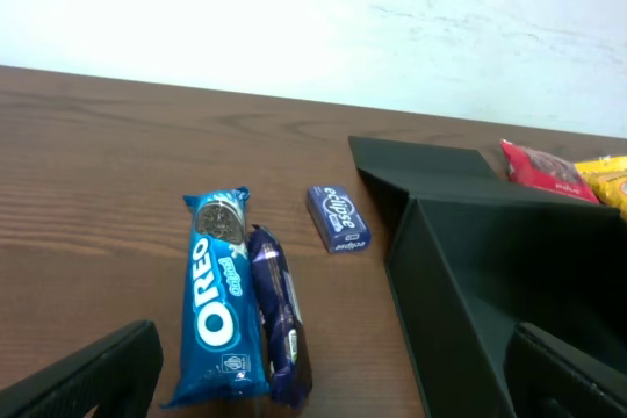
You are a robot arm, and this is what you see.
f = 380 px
Q1. lateral offset of the dark blue packet at pixel column 289, row 379 from the end effector's fingertips. (Unit: inches) Roughly is fine.
A1. left by 1

Q2. How far does the hand have to reach forward to get level with the small blue gum pack at pixel column 339, row 221 in inches? Roughly is fine.
A2. 9

Q3. The small blue packet at pixel column 223, row 372 sideways from the fingers: how far in inches? Roughly is fine.
A3. left by 2

Q4. How far to go forward till I'm level with the dark blue packet at pixel column 289, row 379 in inches? Roughly is fine.
A4. 3

Q5. How much up or down, in tool terms, separates the jaws' aim from the small blue packet at pixel column 223, row 372 in inches? Roughly is fine.
A5. down by 4

Q6. Find how much the dark blue packet at pixel column 289, row 379 is above or below the end effector axis, per the wrist camera. (Unit: inches) Roughly is fine.
A6. down by 4

